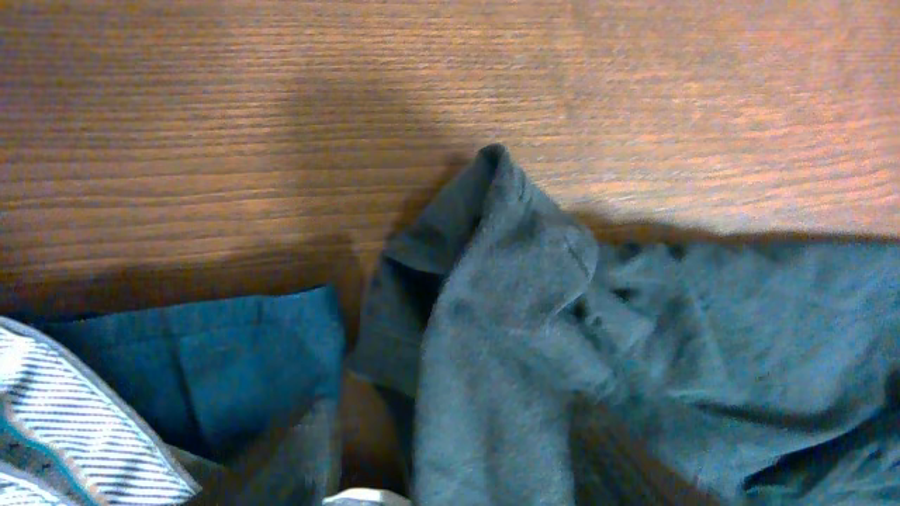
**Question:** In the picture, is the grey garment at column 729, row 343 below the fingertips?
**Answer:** No.

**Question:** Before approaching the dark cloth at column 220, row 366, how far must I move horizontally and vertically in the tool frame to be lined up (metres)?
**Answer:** Left: 0.08 metres; down: 0.04 metres.

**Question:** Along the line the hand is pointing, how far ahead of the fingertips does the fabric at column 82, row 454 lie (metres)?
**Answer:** 0.02 metres.

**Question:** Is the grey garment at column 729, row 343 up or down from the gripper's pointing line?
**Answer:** Down.

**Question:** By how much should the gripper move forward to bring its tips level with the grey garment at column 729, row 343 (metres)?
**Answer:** 0.11 metres.

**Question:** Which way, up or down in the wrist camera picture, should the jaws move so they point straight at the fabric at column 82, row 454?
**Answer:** Down.

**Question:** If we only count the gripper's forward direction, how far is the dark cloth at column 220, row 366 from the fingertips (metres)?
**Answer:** 0.06 metres.

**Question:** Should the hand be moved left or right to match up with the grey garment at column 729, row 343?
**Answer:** Right.

